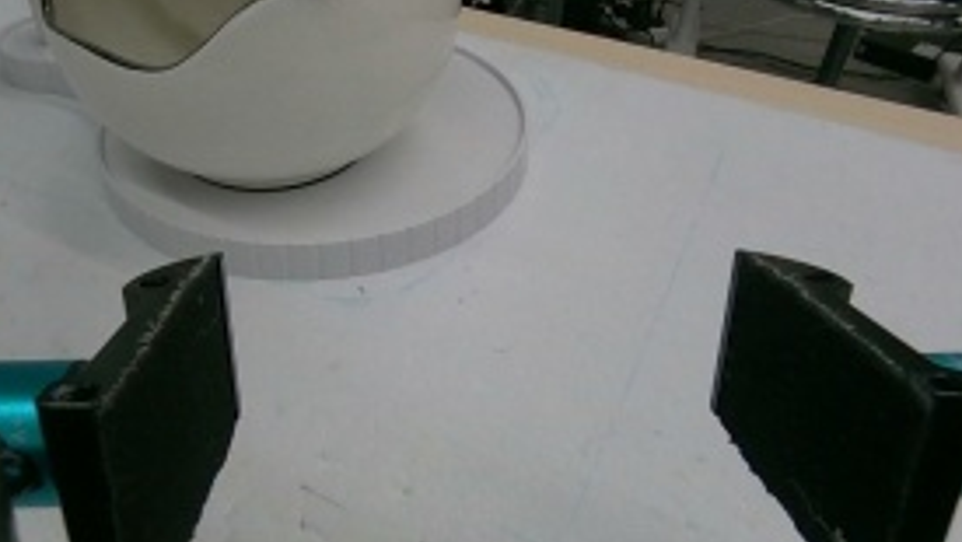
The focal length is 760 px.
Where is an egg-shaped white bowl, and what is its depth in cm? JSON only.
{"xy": [260, 92], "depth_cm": 21.1}
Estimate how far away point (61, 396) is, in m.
0.077
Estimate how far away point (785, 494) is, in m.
0.097
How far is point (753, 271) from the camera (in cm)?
10.3
